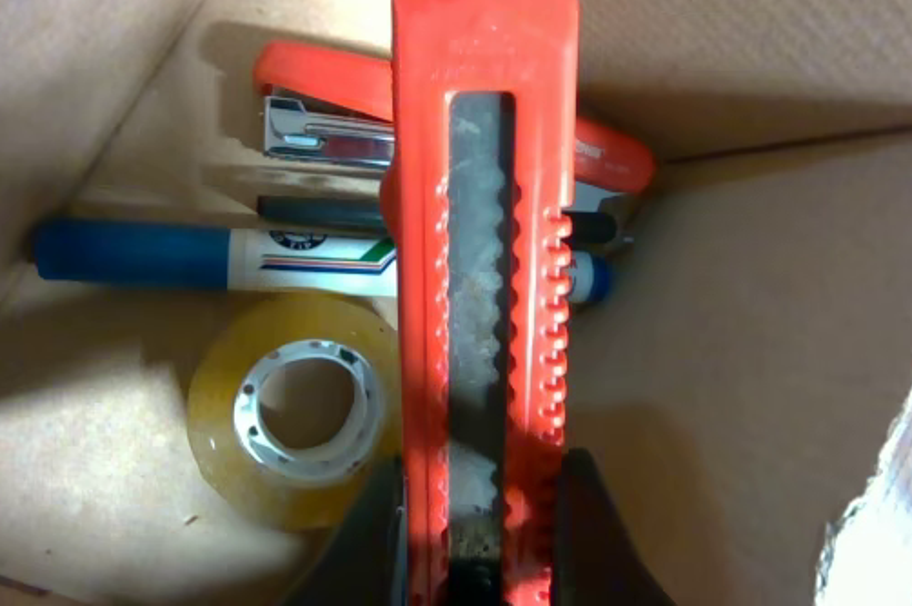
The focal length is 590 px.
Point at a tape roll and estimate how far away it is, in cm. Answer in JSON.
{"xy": [311, 342], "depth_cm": 13.9}
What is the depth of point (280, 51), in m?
0.130
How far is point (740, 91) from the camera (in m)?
0.131
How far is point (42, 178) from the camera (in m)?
0.117
